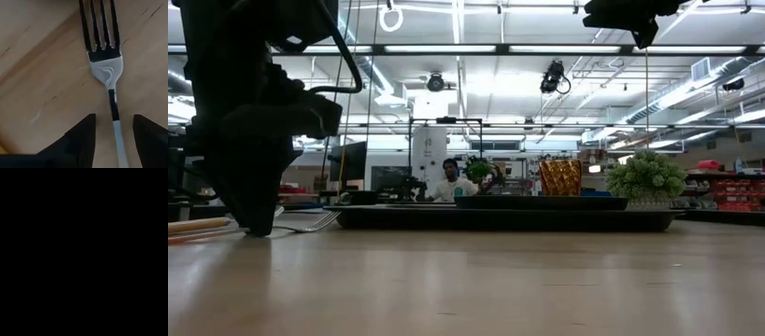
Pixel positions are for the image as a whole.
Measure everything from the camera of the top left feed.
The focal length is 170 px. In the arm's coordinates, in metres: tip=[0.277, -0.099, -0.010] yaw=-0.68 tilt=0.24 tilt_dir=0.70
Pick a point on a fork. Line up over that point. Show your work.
Fork: pixel (108, 67)
Where the gripper would land: (116, 123)
Offset right in the image ≈ -0.006 m
Offset up in the image ≈ 0.036 m
Image right, in the arm's axes = (cos(yaw), sin(yaw)) = (cos(-0.68), sin(-0.68)) = (0.778, -0.629)
Image up, in the arm's axes = (-sin(yaw), cos(yaw)) = (0.629, 0.778)
Move = offset right × image right + offset up × image up = -0.006 × (0.778, -0.629) + 0.036 × (0.629, 0.778) = (0.018, 0.032) m
New position = tip + move = (0.277, -0.099) + (0.018, 0.032) = (0.295, -0.067) m
Length of the move = √(0.018² + 0.032²) = 0.037 m
Lined up before the move (within 0.02 m)? 0.037 ≥ 0.02, so no
